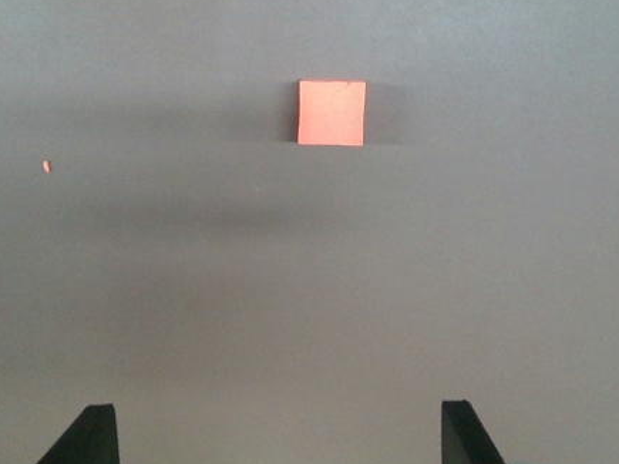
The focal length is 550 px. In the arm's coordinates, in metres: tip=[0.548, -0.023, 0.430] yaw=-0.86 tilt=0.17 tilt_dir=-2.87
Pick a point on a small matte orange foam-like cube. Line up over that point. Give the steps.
Small matte orange foam-like cube: at (330, 121)
Spot straight below the gripper: (331, 155)
Offset right in the image: about 0.001 m
Offset up in the image: about 0.043 m
Image right, in the arm's axes = (cos(yaw), sin(yaw)) = (cos(-0.86), sin(-0.86)) = (0.652, -0.758)
Image up, in the arm's axes = (-sin(yaw), cos(yaw)) = (0.758, 0.652)
Move = offset right * image right + offset up * image up = 0.001 * (0.652, -0.758) + 0.043 * (0.758, 0.652) = (0.033, 0.027) m
Target = tip + move = (0.548, -0.023) + (0.033, 0.027) = (0.581, 0.004) m
Length of the move = sqrt(0.033^2 + 0.027^2) = 0.043 m
Lined up already (within 0.02 m)? 0.043 >= 0.02, so no
